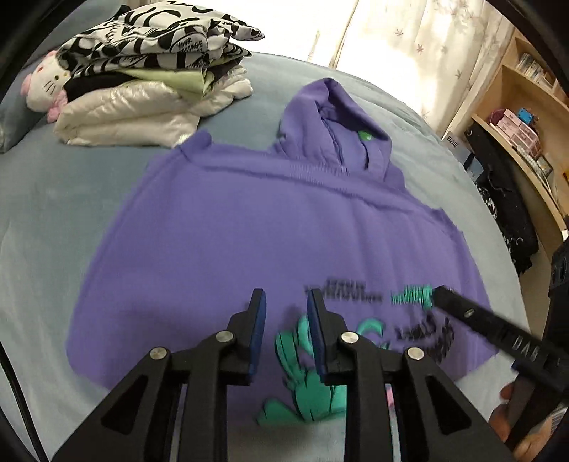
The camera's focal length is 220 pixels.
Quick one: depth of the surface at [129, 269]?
~0.134m
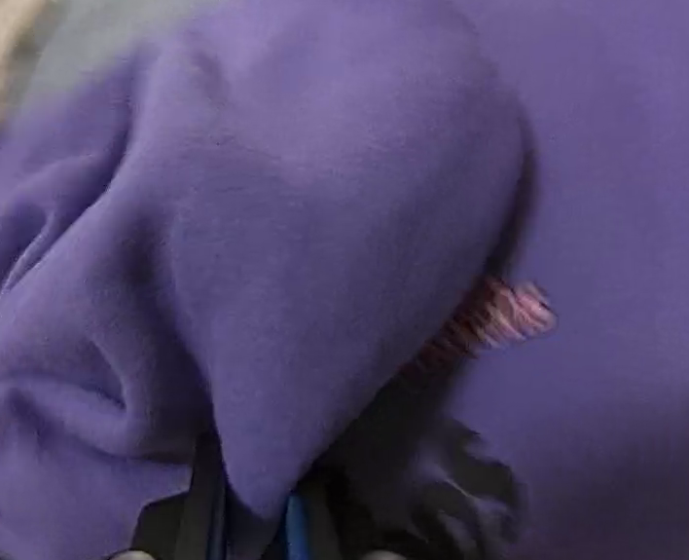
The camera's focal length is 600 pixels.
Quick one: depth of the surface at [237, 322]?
~0.106m
